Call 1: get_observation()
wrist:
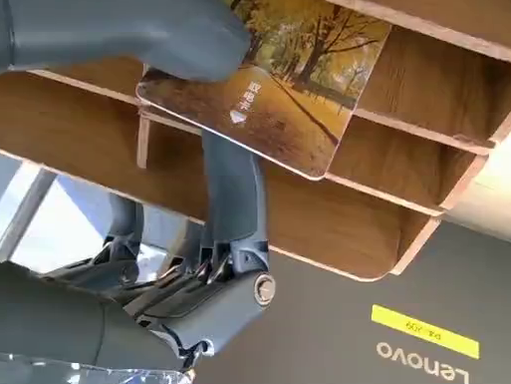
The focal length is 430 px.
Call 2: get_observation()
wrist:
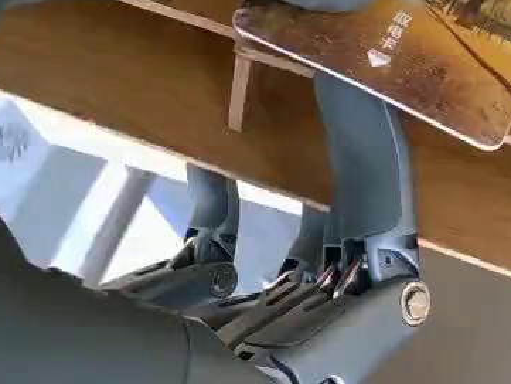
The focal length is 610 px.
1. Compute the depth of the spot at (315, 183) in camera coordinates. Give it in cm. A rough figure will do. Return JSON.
{"answer_cm": 16}
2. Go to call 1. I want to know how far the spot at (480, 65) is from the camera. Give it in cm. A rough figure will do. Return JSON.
{"answer_cm": 14}
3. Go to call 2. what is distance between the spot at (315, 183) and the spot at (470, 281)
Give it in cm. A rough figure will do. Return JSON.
{"answer_cm": 14}
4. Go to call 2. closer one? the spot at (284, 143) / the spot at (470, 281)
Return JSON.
{"answer": "spot at (284, 143)"}
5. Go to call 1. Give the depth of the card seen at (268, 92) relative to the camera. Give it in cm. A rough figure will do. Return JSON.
{"answer_cm": 12}
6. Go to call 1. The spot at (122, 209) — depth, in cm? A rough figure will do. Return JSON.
{"answer_cm": 18}
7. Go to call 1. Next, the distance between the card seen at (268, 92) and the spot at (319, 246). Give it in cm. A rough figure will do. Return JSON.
{"answer_cm": 7}
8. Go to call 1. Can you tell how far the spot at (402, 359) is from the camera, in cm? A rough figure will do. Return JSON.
{"answer_cm": 28}
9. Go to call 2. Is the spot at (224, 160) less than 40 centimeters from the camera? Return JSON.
{"answer": true}
